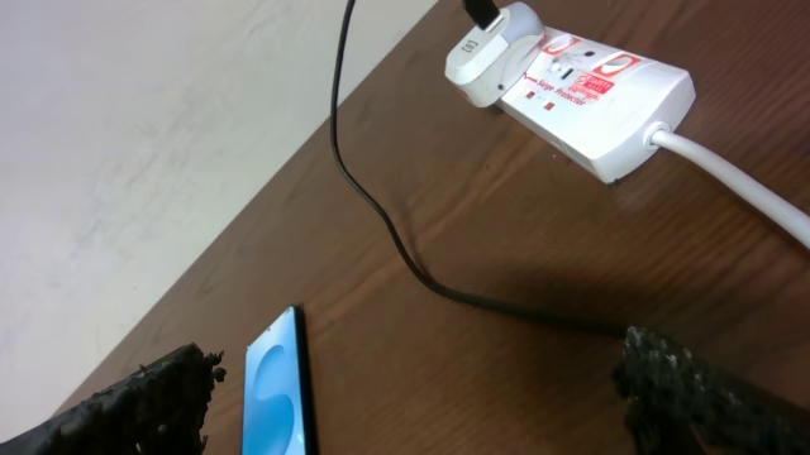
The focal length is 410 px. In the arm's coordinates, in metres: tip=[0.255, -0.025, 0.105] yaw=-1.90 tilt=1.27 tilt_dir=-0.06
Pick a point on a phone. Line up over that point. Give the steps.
Phone: at (280, 411)
Going straight down, the gripper lands: below the picture
Gap right in the picture ≈ -0.211 m
Gap up in the picture ≈ 0.065 m
Picture right, in the arm's axes = (cos(yaw), sin(yaw)) = (cos(-1.90), sin(-1.90)) = (-0.323, -0.946)
Picture up, in the arm's axes = (-sin(yaw), cos(yaw)) = (0.946, -0.323)
Move = gap right · picture right + gap up · picture up = -0.211 · (-0.323, -0.946) + 0.065 · (0.946, -0.323) = (0.130, 0.179) m
Target = tip + move = (0.255, -0.025) + (0.130, 0.179) = (0.385, 0.154) m
Distance to move = √(0.130² + 0.179²) = 0.221 m
Lined up to begin with (within 0.02 m)? 0.221 ≥ 0.02, so no
